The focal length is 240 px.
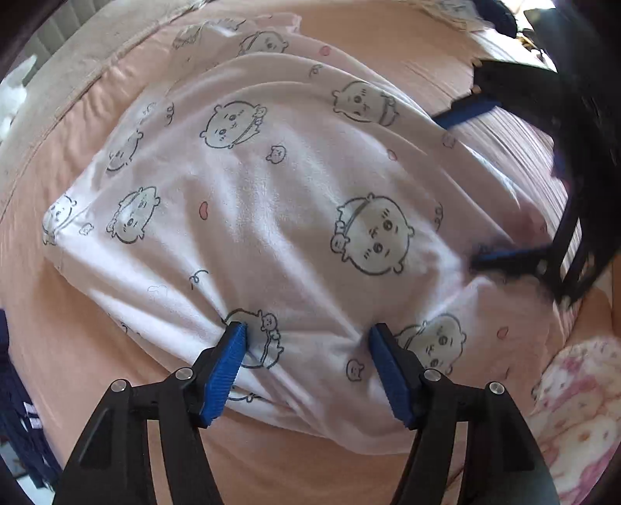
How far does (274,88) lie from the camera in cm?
15.5

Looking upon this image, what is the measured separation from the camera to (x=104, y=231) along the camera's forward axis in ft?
0.494

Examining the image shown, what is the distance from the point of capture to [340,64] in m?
0.163

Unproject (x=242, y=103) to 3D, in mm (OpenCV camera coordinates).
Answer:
(-53, -129, 157)

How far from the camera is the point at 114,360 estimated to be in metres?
0.150

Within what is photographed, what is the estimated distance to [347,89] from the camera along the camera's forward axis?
0.149 m

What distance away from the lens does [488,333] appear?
0.136 metres

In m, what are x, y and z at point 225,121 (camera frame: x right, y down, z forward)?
(-0.066, -0.113, 0.158)

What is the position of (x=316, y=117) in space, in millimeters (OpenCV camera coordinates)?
(6, -106, 151)

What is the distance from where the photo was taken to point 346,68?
163 mm

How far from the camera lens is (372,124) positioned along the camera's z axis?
0.152 m

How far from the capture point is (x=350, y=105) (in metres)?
0.152
